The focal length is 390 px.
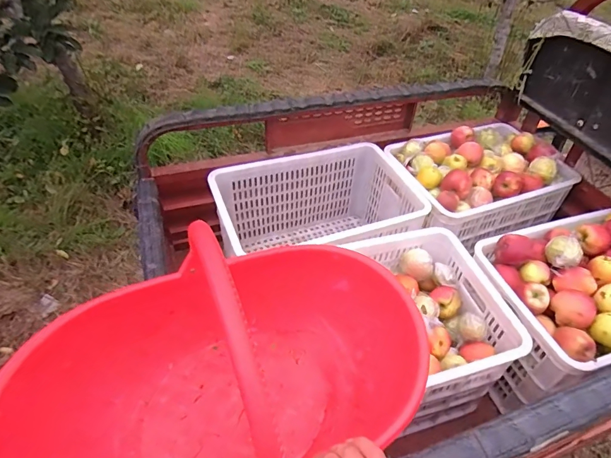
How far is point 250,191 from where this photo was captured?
3.785 ft

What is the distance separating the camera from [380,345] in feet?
1.99

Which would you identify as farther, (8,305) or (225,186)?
(8,305)

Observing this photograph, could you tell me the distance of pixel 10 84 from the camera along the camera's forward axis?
58.43 inches

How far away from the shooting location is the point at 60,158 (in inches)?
81.93

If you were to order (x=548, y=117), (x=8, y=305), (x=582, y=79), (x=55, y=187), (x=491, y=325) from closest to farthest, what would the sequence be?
(x=491, y=325), (x=582, y=79), (x=548, y=117), (x=8, y=305), (x=55, y=187)

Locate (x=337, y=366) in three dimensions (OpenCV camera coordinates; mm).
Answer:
(56, 237, 676)

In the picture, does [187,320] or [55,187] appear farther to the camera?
[55,187]

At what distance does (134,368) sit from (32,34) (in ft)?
4.34

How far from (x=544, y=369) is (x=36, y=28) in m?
1.82

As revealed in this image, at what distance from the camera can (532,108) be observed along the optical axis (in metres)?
1.18

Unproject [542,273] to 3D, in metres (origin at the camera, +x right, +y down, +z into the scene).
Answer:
(0.546, 0.102, 0.871)

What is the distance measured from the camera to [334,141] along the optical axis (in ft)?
3.96

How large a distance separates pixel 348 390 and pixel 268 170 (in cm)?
67.7

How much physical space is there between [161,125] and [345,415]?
2.515ft

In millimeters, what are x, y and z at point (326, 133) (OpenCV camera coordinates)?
(65, -291, 1194)

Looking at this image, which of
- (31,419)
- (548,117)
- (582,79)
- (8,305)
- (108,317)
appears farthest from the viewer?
(8,305)

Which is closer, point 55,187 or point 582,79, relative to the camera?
point 582,79

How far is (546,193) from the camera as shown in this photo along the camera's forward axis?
1086 millimetres

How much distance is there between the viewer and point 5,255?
1.80 meters

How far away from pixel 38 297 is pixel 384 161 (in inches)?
61.81

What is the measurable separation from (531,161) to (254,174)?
0.84 metres

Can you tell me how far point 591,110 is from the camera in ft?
3.33
